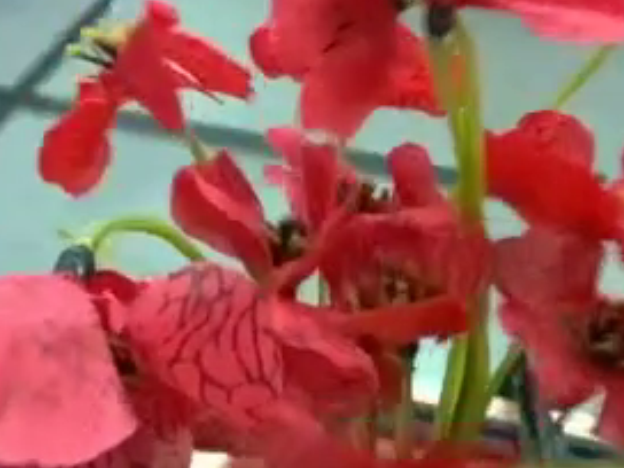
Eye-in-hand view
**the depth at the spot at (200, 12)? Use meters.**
2.297 meters.

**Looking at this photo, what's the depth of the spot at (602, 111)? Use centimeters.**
192.2 centimeters.

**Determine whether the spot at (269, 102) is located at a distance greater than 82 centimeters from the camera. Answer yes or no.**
Yes.

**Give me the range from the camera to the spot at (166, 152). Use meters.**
1.872 meters.

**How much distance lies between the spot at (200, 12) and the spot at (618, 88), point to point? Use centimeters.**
124.9 centimeters.

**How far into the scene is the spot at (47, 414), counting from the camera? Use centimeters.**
7.2 centimeters.

